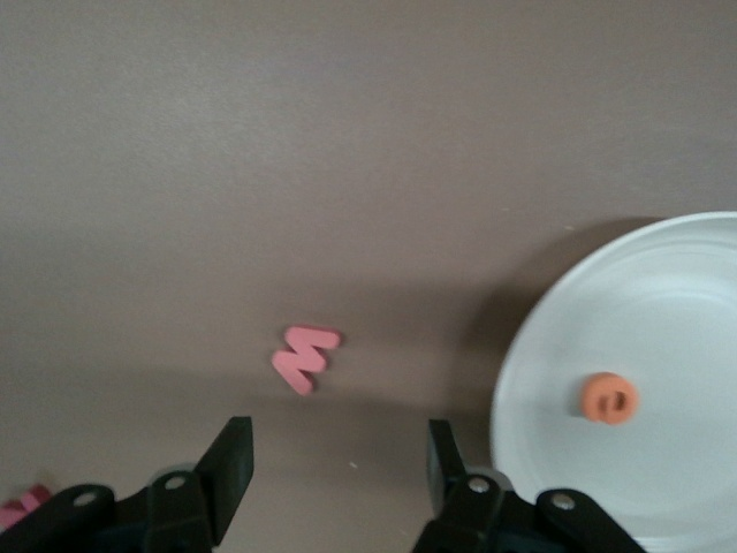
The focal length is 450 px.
What's the depth of the spot at (537, 436) in this frame? Use a full sentence.
Answer:
Looking through the camera, the spot at (537, 436) is about 225mm away.
Guess how far the spot at (387, 432) is from the lens. Use a full sentence.
Answer:
From the viewpoint of this photo, the spot at (387, 432) is 233mm away.
In this picture, how far from the camera is the spot at (475, 76)? Use a full sentence.
Answer:
The distance from the camera to the spot at (475, 76) comes out to 209mm.
Say the depth of the spot at (692, 323). Use a full sentence.
Answer:
The distance from the camera to the spot at (692, 323) comes out to 221mm.
Compute the depth of the spot at (374, 381) in camera coordinates. Use a full sentence.
Answer:
Along the camera's viewing axis, the spot at (374, 381) is 229mm out.
How far off is the spot at (374, 221) from whoever took this picture? Use a full sentence.
Answer:
The spot at (374, 221) sits 218mm from the camera.
At what distance from the camera does the spot at (61, 143) appear? Use a full sentence.
Answer:
The spot at (61, 143) appears at a camera distance of 211mm.
